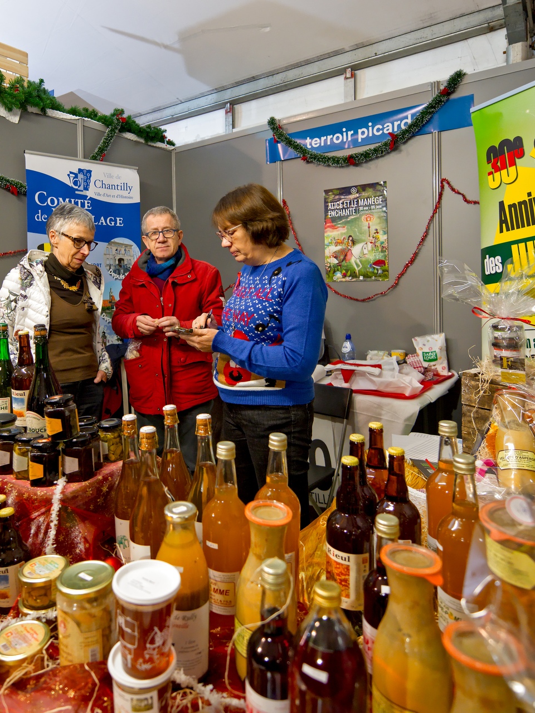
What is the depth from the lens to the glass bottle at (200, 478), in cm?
111.9
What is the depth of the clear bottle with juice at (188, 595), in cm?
77.0
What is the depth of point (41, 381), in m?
1.671
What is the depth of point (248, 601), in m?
0.763
